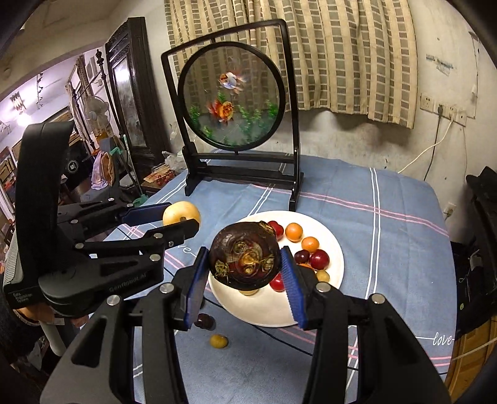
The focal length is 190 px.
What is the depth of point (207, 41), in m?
0.335
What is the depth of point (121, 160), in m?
1.741
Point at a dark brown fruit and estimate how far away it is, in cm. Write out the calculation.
Location: (244, 255)
Opposite edges: (209, 257), (279, 255)
Apparent size = √((279 - 209)² + (257 - 255)²) = 70 px
Physical size ≈ 4.2 cm
Depth = focal length · physical size / apparent size = 190 · 4.2 / 70 = 11.4 cm
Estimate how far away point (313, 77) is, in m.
0.752
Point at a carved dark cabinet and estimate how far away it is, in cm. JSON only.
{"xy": [134, 93], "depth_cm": 119.3}
